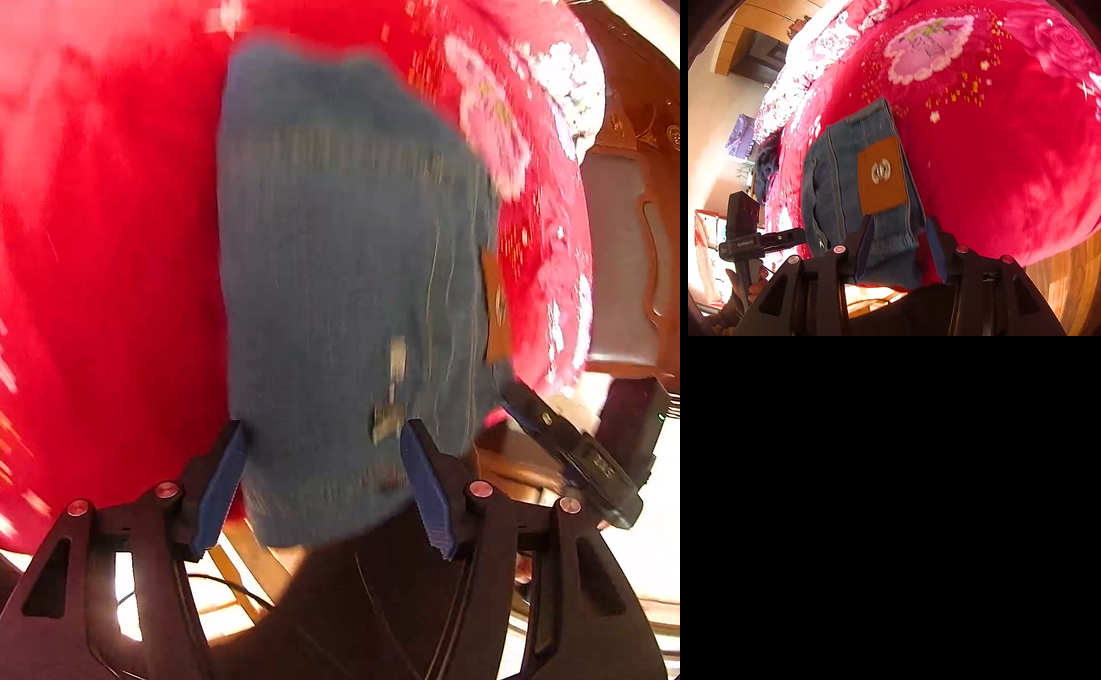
How far is the dark garment @ 765,165 from me, looking through this camera (millimeters)?
roughly 654 millimetres

In this picture, how far from the camera is the spot at pixel 935,50 (millimeters)?
roughly 195 millimetres

How far apart are the spot at pixel 935,50 and the spot at pixel 952,239 in real space, point to point (millimeters)?
roughly 271 millimetres

Camera-to-spot at pixel 952,239 range (millimeters)?
roughly 86 millimetres

Is the separation between the spot at pixel 1009,137 and the camera under 300 millimetres?
yes

I want to know how far the spot at pixel 875,289 is from the camera. I need it in millimeters.
roughly 183 millimetres

